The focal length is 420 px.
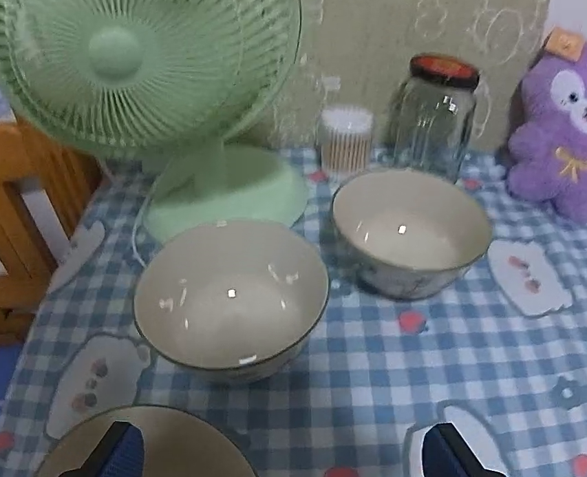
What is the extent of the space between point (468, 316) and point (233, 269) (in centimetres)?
19.5

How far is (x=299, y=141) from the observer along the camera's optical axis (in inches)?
20.42

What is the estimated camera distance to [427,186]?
355mm

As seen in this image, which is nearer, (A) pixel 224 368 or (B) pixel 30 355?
(A) pixel 224 368

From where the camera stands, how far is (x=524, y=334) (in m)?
0.312

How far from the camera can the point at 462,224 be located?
330mm

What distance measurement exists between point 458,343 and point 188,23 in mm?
292

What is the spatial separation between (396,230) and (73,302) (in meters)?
0.294

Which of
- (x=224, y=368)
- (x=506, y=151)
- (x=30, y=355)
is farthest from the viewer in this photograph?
(x=506, y=151)

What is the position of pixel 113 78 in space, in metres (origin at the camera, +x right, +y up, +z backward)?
(-0.106, 0.101, -0.228)

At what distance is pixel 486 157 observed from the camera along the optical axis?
0.511m

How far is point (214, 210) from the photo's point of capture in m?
0.404

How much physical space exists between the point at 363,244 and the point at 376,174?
0.206 feet

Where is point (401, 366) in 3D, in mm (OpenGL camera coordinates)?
(80, -92, -295)

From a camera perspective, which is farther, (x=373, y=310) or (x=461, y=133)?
(x=461, y=133)

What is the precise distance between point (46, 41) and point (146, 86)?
0.073 m

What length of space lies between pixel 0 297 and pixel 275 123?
1.936 feet

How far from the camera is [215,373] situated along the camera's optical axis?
0.741 ft

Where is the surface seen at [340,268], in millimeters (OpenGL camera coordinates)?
(41, -26, -370)

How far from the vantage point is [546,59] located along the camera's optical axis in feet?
1.306

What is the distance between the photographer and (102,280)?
36.5cm

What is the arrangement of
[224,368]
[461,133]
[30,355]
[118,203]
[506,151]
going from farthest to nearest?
1. [506,151]
2. [118,203]
3. [461,133]
4. [30,355]
5. [224,368]

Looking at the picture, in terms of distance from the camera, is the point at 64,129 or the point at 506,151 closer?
the point at 64,129
